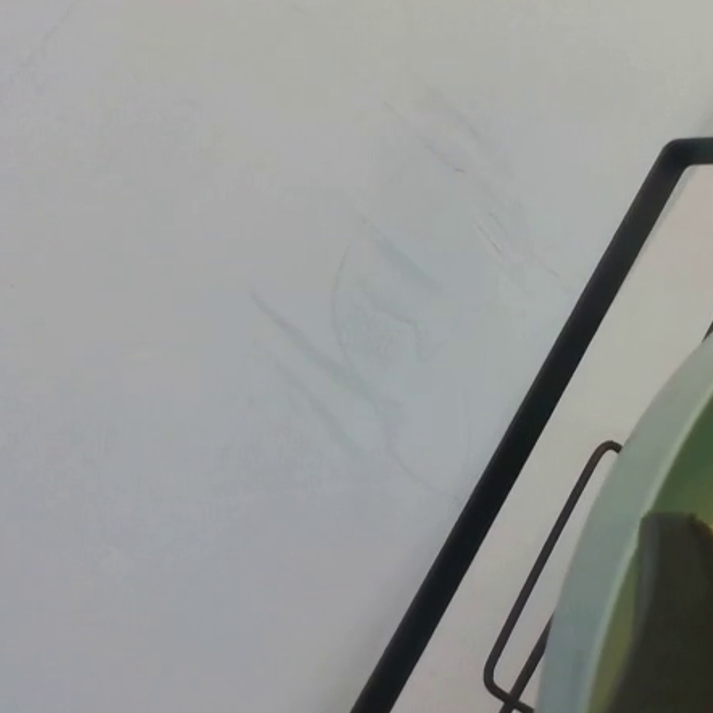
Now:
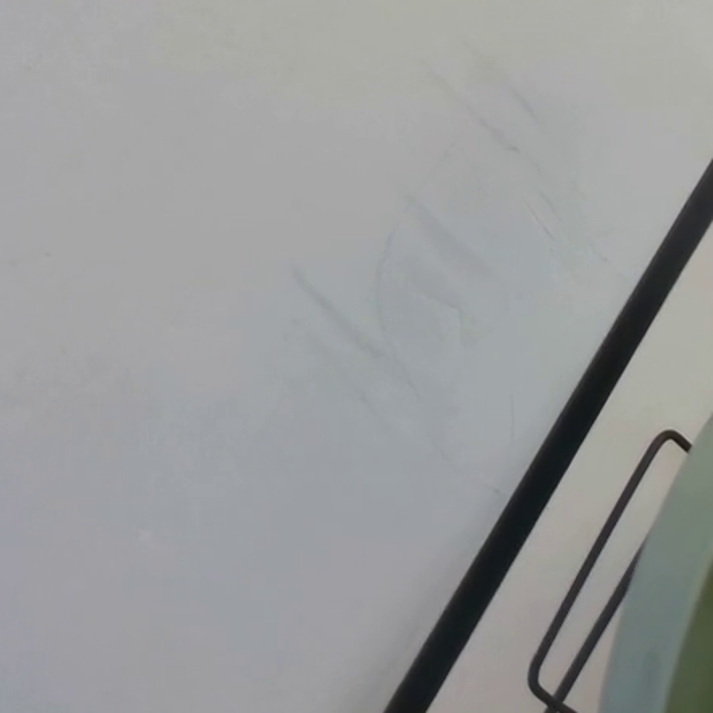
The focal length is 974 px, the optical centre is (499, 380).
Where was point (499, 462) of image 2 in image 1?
[455, 470]
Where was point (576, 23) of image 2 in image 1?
[517, 52]
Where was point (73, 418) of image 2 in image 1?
[42, 440]
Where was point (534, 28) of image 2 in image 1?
[477, 57]
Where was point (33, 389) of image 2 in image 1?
[2, 414]
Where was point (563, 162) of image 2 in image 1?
[508, 183]
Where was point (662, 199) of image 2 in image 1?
[603, 216]
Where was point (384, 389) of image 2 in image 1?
[343, 404]
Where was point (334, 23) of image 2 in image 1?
[286, 57]
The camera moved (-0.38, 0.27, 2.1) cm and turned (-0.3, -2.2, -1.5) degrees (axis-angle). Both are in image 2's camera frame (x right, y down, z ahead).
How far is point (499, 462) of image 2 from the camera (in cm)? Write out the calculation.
Same point in image 1: (455, 470)
Lens distortion: small
Corrected for the turn = (455, 470) rotated by (0.3, 2.2, 1.5) degrees = (490, 464)
Shift in x = 490 − 499 = -9 px, too small to triangulate
Estimated depth ≈ 43.6 cm
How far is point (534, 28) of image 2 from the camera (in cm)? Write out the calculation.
Same point in image 1: (477, 57)
Lens distortion: small
Corrected for the turn = (477, 57) rotated by (0.3, 2.2, 1.5) degrees = (523, 51)
Shift in y = 51 − 28 = 23 px
Pixels from centre = 51 − 380 = -329 px
Depth = (focal length × move down − pixels from centre × move ahead) / shift = (974 × 0.27 − (-329) × 2.1) / 23 = (262.98 − (-690.9)) / 23 = 953.88 / 23 = 41.5 cm
